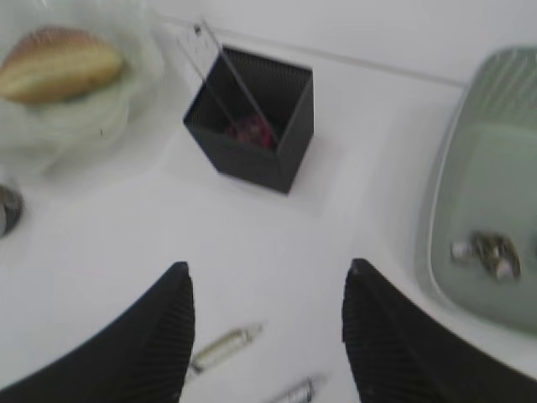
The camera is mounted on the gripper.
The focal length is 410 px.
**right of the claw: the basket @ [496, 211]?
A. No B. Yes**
B

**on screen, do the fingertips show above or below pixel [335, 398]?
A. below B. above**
B

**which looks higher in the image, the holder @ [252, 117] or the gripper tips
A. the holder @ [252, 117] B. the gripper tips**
A

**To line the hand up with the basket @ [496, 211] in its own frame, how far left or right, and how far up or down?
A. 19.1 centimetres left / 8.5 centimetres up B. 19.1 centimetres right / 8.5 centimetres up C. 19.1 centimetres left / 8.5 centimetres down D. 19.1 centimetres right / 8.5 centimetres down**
D

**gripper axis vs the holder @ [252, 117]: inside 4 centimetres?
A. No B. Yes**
B

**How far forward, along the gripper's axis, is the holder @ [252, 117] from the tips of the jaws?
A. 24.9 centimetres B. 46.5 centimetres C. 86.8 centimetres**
A

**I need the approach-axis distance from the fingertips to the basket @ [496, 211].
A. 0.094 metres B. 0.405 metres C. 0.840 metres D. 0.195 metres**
D

